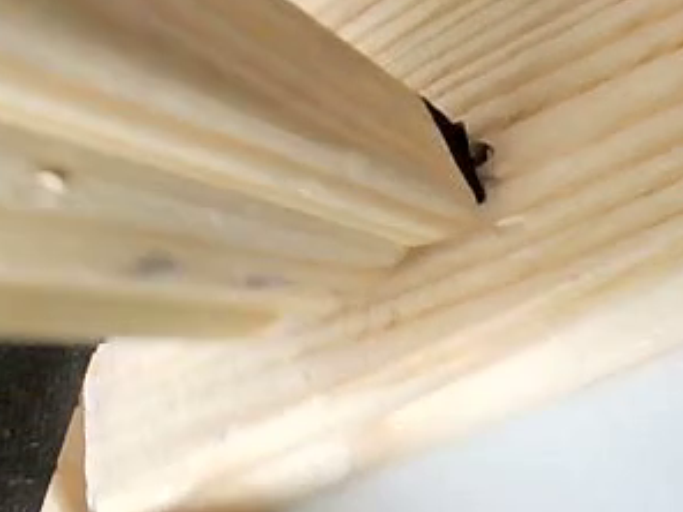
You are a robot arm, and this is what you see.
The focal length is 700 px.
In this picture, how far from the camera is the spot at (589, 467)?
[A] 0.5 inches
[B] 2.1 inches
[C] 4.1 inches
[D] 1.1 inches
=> C
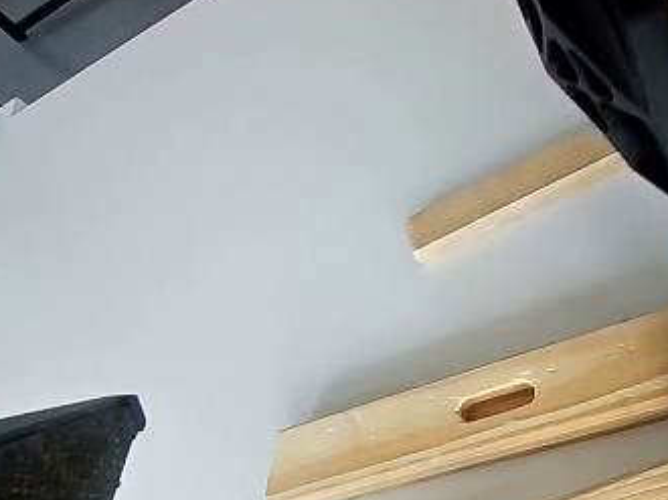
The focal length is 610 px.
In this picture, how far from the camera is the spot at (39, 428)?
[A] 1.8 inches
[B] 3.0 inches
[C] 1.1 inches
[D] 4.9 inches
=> B
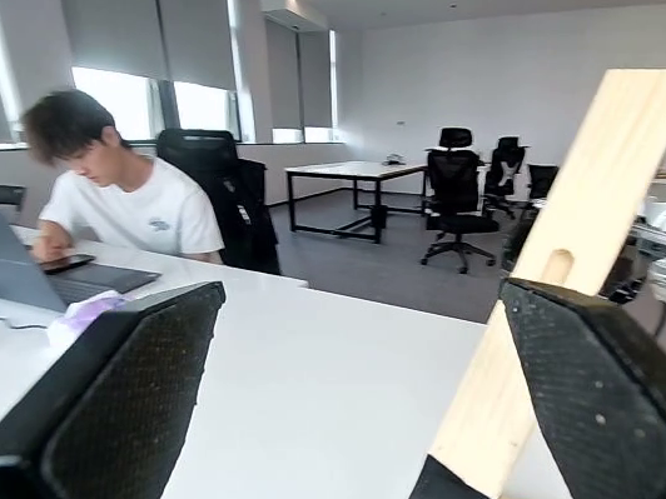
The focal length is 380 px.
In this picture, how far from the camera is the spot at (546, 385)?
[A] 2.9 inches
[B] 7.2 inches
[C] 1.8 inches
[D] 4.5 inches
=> A
